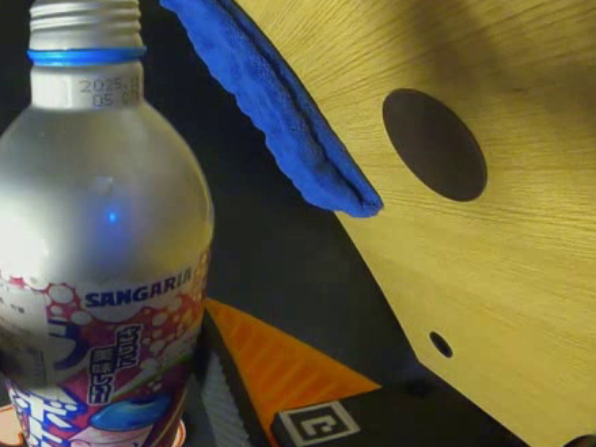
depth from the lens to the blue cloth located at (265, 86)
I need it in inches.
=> 14.5 in
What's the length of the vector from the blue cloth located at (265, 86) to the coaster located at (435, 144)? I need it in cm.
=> 16.9 cm
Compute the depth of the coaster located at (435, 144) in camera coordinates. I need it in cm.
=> 28.6 cm
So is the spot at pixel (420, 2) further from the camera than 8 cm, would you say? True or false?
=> true
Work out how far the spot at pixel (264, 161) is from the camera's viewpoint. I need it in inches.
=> 21.2 in
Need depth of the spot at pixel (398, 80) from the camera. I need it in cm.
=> 26.5 cm
